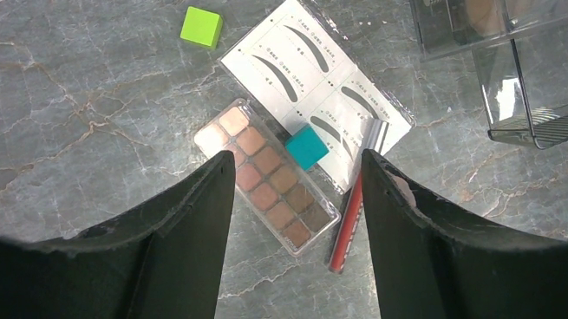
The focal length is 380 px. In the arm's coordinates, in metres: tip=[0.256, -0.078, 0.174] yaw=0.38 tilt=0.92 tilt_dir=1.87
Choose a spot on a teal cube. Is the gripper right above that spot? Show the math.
Teal cube: at (304, 145)
Where the gripper would land: (279, 141)
Offset right in the image ~ 0.019 m
Offset up in the image ~ -0.002 m
Image right, in the arm's axes = (cos(yaw), sin(yaw)) = (cos(0.38), sin(0.38)) = (0.929, 0.371)
Image up, in the arm's axes = (-sin(yaw), cos(yaw)) = (-0.371, 0.929)
Move = offset right * image right + offset up * image up = 0.019 * (0.929, 0.371) + (-0.002) * (-0.371, 0.929) = (0.018, 0.005) m
Target = tip + move = (0.256, -0.078) + (0.018, 0.005) = (0.274, -0.073) m
Length of the move = sqrt(0.018**2 + 0.005**2) = 0.019 m
Lined up (within 0.02 m)? 0.019 < 0.02, so yes
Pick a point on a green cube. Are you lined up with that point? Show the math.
Green cube: at (202, 22)
Where the gripper would land: (279, 141)
Offset right in the image ~ -0.057 m
Offset up in the image ~ 0.091 m
Image right, in the arm's axes = (cos(yaw), sin(yaw)) = (cos(0.38), sin(0.38)) = (0.929, 0.371)
Image up, in the arm's axes = (-sin(yaw), cos(yaw)) = (-0.371, 0.929)
Move = offset right * image right + offset up * image up = -0.057 * (0.929, 0.371) + 0.091 * (-0.371, 0.929) = (-0.087, 0.063) m
Target = tip + move = (0.256, -0.078) + (-0.087, 0.063) = (0.169, -0.015) m
Length of the move = sqrt((-0.087)**2 + 0.063**2) = 0.107 m
Lined up (within 0.02 m)? 0.107 >= 0.02, so no
